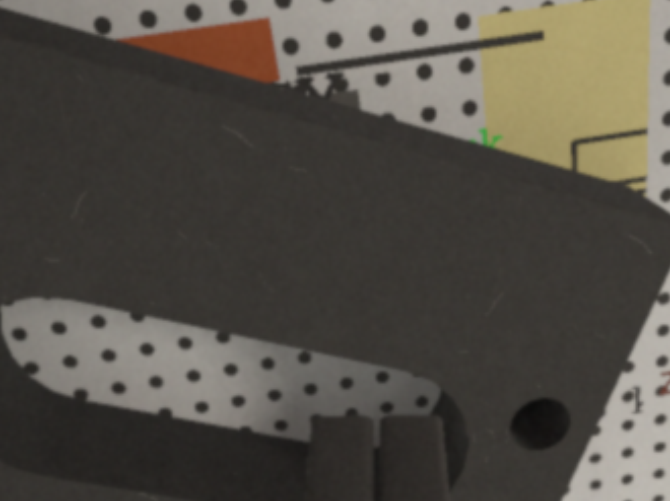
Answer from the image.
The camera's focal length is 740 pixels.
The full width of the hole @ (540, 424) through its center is 1.5 centimetres.
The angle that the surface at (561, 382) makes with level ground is 0°.
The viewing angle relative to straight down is 21°.
